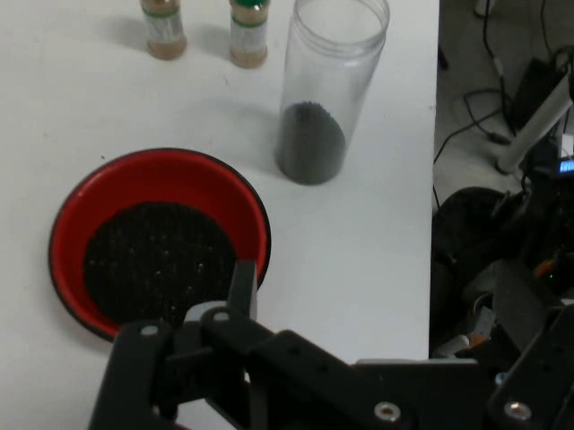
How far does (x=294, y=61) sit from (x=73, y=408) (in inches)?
11.37

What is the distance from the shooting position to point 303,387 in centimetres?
10.4

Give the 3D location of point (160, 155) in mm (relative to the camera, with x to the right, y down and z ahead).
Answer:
(-99, -46, 421)

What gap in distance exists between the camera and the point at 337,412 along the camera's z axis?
0.10m

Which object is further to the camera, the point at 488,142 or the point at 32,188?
the point at 488,142

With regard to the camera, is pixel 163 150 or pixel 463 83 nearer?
pixel 163 150

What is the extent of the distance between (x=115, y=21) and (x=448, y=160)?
793mm

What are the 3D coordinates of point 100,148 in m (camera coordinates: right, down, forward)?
(-0.168, -0.059, 0.487)

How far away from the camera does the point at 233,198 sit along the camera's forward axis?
425mm

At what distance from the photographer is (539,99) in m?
1.17

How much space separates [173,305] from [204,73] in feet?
0.80

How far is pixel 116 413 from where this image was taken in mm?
101

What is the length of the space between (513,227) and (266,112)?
0.47 metres

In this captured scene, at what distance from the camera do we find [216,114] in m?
0.51

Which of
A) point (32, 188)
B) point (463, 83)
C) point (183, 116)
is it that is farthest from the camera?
point (463, 83)

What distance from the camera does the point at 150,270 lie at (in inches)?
16.15

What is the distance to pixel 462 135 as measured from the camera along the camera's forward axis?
3.878 ft

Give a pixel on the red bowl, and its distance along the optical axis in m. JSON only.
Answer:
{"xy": [180, 175], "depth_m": 0.433}

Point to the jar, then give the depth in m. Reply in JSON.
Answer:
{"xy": [326, 90], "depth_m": 0.370}
